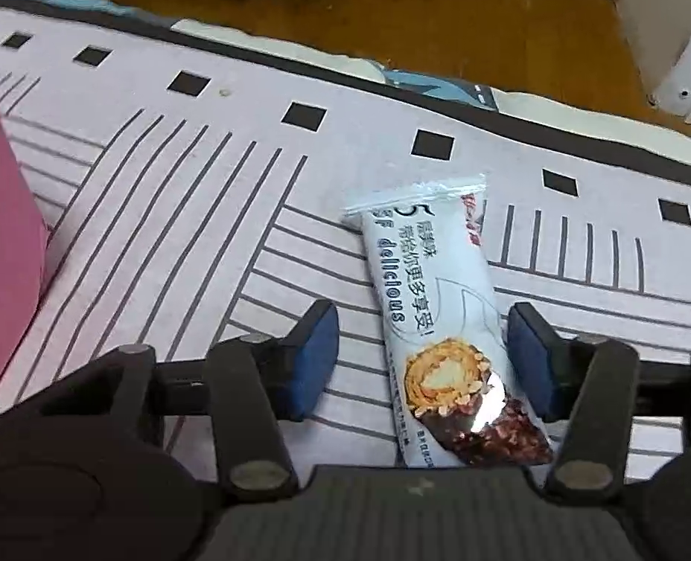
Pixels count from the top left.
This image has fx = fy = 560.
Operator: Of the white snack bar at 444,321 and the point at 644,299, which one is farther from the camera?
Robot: point at 644,299
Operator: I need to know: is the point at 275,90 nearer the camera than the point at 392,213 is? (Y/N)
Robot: N
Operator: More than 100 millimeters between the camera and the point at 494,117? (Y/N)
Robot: Y
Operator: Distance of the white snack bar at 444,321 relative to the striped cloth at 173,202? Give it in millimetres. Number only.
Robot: 103
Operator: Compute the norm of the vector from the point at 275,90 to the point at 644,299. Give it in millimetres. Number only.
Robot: 171
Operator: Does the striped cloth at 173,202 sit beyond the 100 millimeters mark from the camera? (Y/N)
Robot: Y
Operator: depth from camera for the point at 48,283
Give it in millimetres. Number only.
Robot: 165
